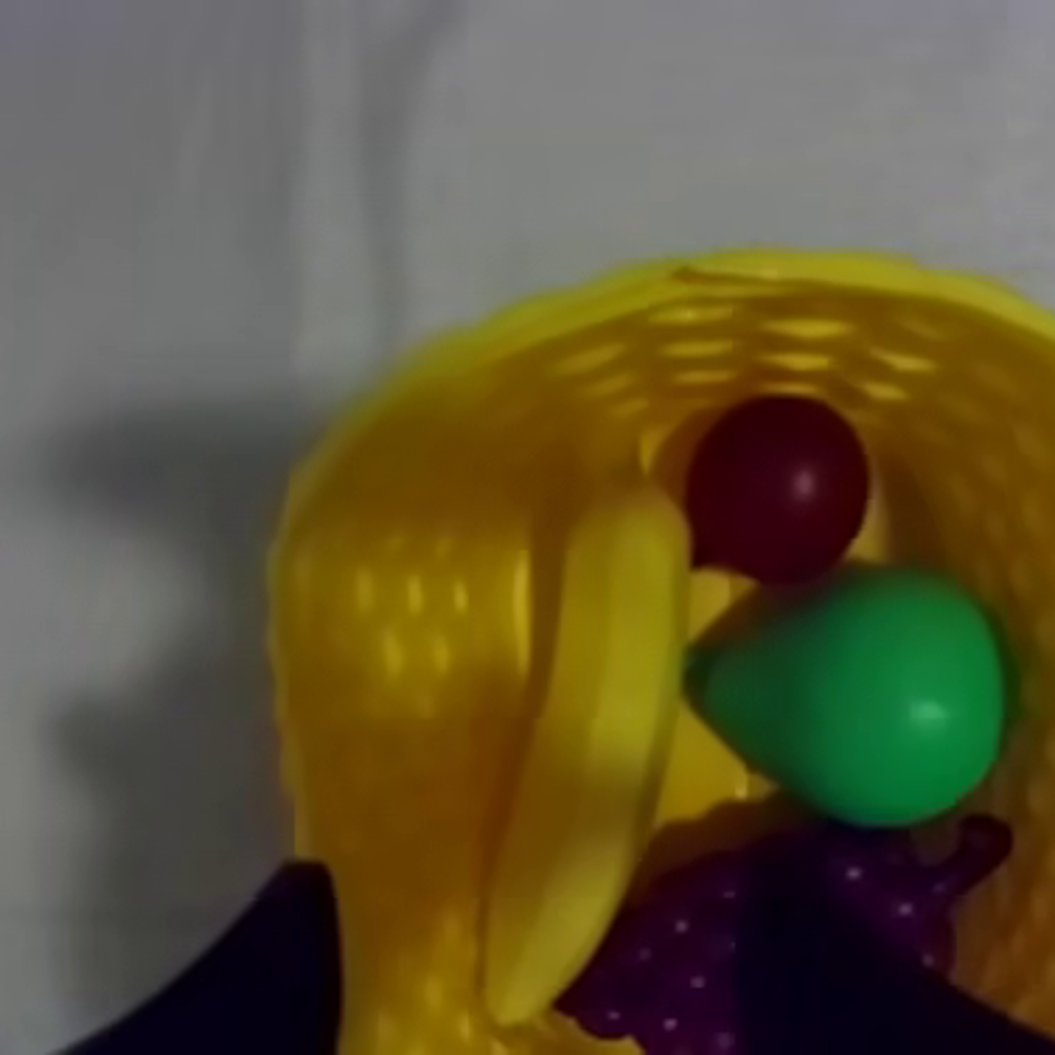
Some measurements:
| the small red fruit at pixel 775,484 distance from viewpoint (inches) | 10.9 |
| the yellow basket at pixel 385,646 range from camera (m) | 0.263 |
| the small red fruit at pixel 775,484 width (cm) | 4.9 |
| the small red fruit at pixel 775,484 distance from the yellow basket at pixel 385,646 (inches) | 4.3 |
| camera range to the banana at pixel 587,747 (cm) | 26.6 |
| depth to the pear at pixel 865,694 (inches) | 10.1 |
